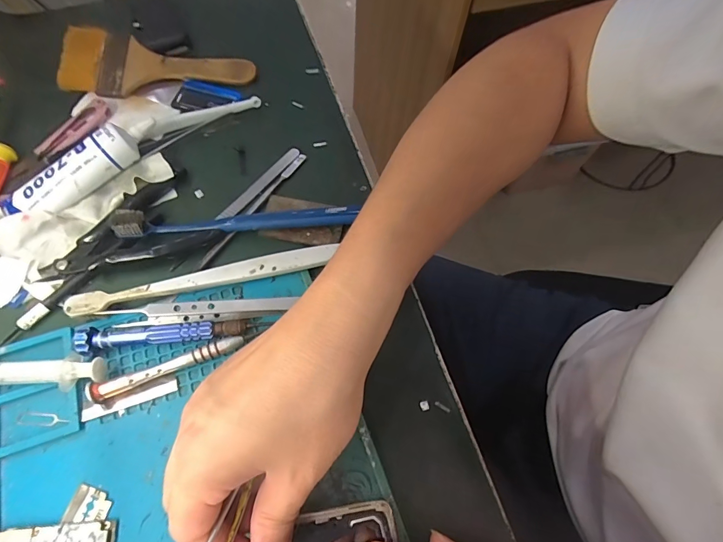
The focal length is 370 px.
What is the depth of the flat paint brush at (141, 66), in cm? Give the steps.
Opposite edges: (61, 51), (254, 80)
Real span across the view: about 17.2 cm
Span in pixels = sqrt((254 - 61)^2 + (80 - 51)^2) = 195 px
Distance = focal length * real span / span in pixels = 370 * 17.2 / 195 = 32.6 cm
